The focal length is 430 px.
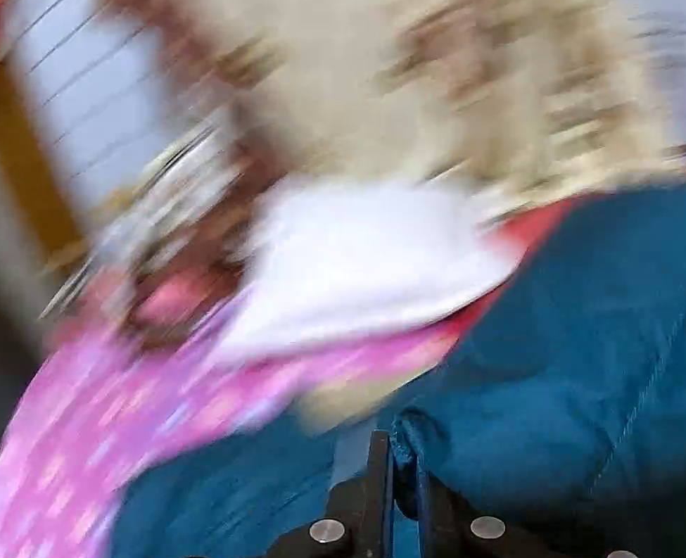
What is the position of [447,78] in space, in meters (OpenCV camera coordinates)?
(0.173, -0.361, 0.700)

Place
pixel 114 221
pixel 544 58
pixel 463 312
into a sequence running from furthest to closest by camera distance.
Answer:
pixel 114 221 > pixel 544 58 > pixel 463 312

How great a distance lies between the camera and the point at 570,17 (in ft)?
1.810

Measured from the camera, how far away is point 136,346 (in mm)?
840

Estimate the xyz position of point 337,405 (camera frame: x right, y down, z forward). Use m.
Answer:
(-0.008, 0.147, 0.491)

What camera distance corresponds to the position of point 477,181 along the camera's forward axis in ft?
2.597

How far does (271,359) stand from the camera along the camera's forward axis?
632 mm

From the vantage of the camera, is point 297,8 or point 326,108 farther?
point 326,108

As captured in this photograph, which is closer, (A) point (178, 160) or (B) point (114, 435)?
(B) point (114, 435)

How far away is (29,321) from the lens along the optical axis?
1405mm

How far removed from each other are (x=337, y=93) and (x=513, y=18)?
35.7 cm

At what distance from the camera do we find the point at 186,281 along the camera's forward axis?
0.827 m

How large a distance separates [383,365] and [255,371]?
0.643 ft

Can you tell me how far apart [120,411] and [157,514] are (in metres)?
0.309

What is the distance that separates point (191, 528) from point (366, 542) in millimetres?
410

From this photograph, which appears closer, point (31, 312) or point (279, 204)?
point (279, 204)

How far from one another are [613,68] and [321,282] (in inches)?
23.39

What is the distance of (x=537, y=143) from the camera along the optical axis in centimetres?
74.0

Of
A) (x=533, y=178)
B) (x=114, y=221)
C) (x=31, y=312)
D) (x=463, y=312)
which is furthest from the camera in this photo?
(x=31, y=312)

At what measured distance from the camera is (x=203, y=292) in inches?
32.23

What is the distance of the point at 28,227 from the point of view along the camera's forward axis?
3.770 feet

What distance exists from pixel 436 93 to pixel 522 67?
0.556 ft

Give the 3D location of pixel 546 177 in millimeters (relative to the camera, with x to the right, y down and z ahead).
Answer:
(381, -204, 754)
